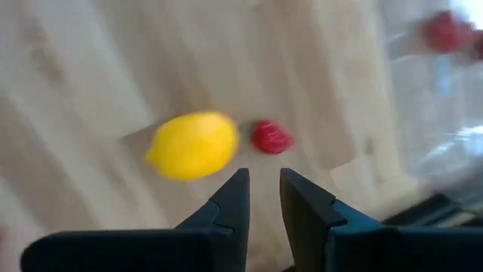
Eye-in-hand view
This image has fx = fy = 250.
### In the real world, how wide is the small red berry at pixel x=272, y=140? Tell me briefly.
Maybe 1.3 inches.

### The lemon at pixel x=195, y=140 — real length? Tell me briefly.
Around 2.9 inches, longest side.

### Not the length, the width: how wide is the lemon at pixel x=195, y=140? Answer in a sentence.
It measures about 1.9 inches.

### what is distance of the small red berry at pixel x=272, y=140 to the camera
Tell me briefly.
8.4 inches from the camera.

